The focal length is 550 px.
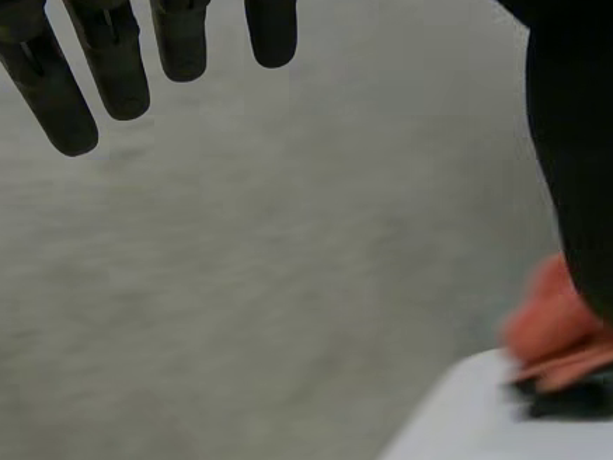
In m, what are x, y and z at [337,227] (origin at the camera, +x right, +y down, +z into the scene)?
(0.052, -0.002, 0.938)

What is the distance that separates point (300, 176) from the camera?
3.063ft

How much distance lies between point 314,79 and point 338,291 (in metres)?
0.411

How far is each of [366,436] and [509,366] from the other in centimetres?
23.8

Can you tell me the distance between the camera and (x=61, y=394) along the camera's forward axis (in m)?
0.588

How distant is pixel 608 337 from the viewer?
1.865 ft

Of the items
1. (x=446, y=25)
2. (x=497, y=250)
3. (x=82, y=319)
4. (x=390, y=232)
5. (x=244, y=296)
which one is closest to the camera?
(x=82, y=319)

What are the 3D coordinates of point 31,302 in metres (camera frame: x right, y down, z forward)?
(-0.312, 0.082, 0.608)

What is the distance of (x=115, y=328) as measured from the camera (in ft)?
2.143

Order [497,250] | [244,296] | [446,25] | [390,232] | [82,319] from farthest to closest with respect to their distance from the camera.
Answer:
[446,25], [497,250], [390,232], [244,296], [82,319]

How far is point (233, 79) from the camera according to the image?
92.3cm

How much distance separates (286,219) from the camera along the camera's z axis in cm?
87.9

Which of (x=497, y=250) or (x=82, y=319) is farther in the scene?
(x=497, y=250)

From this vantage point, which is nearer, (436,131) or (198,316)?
(198,316)

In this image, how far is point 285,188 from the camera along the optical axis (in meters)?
0.901

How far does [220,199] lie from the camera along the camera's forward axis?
818 mm

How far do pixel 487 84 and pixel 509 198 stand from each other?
0.322 metres

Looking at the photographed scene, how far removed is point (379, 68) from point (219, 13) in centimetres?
37.3

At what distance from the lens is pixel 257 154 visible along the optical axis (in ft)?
2.930

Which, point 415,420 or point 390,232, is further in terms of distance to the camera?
point 390,232

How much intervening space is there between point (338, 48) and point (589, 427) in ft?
2.708

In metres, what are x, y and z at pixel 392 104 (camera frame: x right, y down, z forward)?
(0.175, -0.256, 1.160)

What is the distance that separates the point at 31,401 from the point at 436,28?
121.7cm
